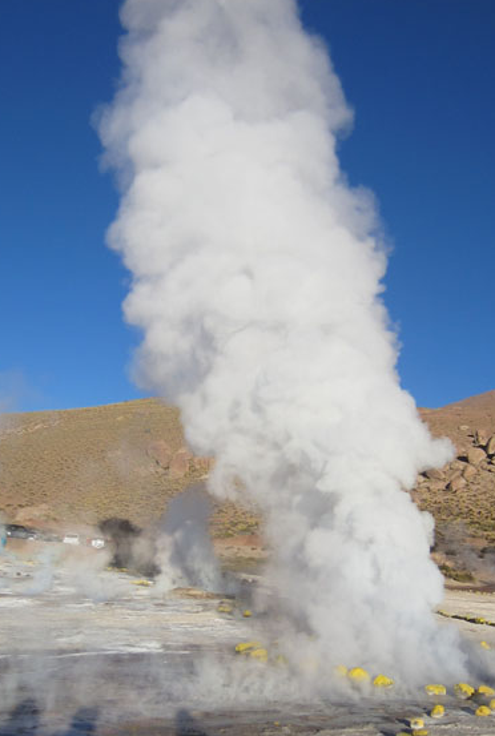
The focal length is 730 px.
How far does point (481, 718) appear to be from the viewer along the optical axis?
839cm

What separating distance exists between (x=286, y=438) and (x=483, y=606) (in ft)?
33.3

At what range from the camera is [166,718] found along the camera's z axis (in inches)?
320

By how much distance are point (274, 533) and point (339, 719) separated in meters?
8.05

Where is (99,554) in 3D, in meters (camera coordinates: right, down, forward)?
(-6.64, 8.47, 32.16)

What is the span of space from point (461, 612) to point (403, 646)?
8251mm

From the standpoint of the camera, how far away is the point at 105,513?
47.3 meters

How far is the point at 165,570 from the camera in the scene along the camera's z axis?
24423 mm

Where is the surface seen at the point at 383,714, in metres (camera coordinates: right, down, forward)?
(1.69, 4.30, 8.62)

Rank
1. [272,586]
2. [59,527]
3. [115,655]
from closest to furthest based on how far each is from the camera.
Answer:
[115,655]
[272,586]
[59,527]

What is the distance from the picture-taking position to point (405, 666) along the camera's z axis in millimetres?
10983

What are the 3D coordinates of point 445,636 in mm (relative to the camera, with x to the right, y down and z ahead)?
(3398, 4652, 12043)

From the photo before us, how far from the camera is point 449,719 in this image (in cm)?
837

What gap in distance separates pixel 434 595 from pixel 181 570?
13.3 m

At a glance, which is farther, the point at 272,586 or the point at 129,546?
the point at 129,546

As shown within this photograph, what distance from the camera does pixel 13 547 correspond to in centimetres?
3404

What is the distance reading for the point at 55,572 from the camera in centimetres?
2522

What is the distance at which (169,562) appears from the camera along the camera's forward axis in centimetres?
2479

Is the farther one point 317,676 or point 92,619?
point 92,619

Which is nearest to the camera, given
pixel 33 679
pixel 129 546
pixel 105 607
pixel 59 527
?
pixel 33 679

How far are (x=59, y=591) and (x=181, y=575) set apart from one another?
5015 mm

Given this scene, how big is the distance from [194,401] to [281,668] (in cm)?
769

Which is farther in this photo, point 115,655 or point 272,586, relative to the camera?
point 272,586
